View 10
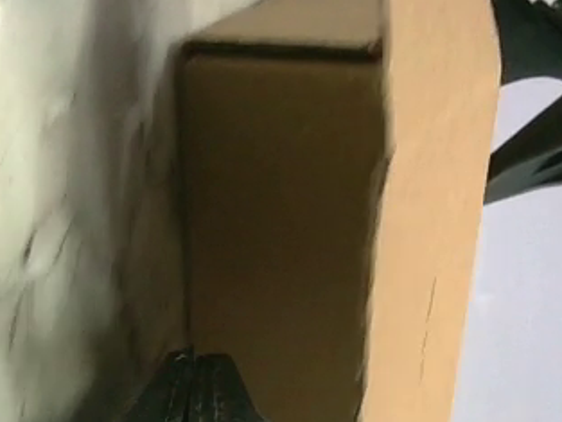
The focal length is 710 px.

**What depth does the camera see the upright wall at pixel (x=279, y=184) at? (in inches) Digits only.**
6.0

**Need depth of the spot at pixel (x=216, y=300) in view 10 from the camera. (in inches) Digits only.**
6.6

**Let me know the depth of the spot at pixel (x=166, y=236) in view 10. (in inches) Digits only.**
6.1

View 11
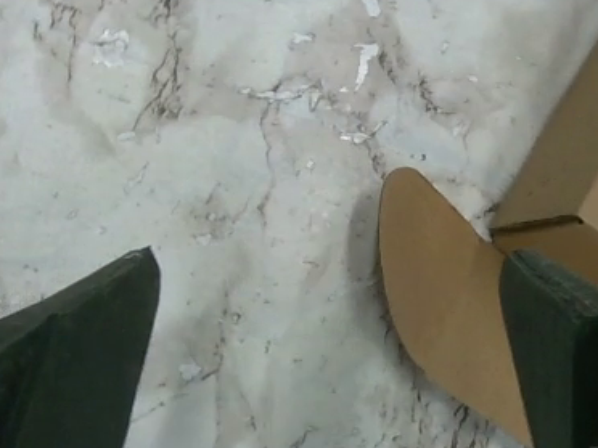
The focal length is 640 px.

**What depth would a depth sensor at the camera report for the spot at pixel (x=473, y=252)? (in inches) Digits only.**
9.1

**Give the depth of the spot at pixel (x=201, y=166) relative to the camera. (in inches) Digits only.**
8.9

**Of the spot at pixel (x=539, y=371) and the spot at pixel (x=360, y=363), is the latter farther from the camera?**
yes

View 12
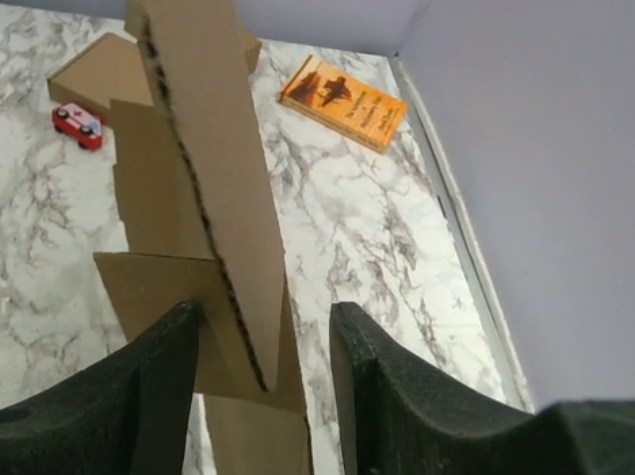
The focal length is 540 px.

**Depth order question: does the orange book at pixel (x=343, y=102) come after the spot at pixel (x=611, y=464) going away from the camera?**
yes

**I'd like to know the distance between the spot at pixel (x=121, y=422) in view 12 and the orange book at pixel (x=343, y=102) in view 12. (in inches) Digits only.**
29.7

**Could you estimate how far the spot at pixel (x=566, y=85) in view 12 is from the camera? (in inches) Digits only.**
23.8

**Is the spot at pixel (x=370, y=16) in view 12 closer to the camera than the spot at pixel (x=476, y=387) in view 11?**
no

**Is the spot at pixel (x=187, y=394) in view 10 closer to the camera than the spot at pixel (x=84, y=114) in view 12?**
yes

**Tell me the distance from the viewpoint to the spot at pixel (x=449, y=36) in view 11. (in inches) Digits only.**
9.7

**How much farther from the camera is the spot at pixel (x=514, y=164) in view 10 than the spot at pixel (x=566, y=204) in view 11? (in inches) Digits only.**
4.1

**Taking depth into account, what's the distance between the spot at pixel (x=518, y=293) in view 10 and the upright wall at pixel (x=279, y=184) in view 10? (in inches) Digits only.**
21.9

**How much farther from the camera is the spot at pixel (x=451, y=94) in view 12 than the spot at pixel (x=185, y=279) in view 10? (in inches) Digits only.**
25.4

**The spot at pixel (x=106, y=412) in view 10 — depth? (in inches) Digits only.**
5.2

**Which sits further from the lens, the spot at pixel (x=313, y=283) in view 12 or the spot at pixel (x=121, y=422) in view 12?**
spot at pixel (x=313, y=283) in view 12

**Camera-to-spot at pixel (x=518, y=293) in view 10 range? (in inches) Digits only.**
25.9

